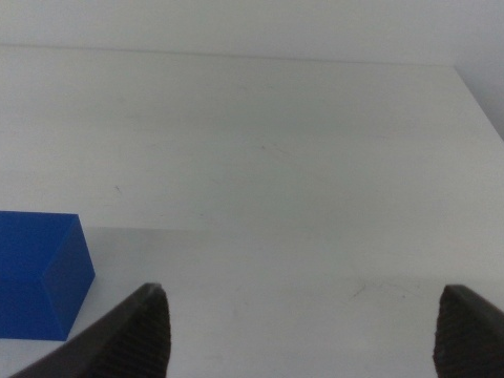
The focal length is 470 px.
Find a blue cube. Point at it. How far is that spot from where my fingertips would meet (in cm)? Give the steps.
Where the fingertips would meet: pixel (306, 314), depth ≈ 11.9 cm
Blue cube: pixel (21, 274), depth ≈ 23.9 cm
Ahead = object depth - fingertip depth = 23.9 - 11.9 = 12.0 cm
Right of the fingertips ≈ -13.6 cm
Down from the fingertips ≈ 1.2 cm
Straight-line distance = sqrt(ahead^2 + right^2 + down^2) = sqrt(12.0^2 + (-13.6)^2 + 1.2^2) = 18.2 cm
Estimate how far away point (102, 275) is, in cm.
30.8
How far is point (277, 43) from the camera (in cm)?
60.7
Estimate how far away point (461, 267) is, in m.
0.326
